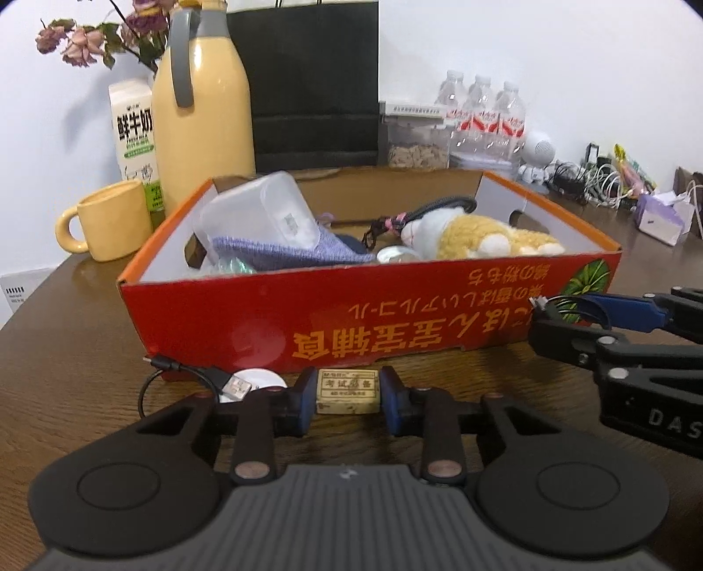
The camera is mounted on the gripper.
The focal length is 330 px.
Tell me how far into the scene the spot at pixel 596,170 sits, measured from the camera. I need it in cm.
56.7 cm
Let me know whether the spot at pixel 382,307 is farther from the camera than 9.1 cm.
Yes
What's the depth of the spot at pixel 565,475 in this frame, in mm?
48 mm
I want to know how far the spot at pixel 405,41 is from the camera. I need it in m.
0.482 m
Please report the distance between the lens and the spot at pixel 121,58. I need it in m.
0.419 m
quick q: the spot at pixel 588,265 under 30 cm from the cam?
Yes
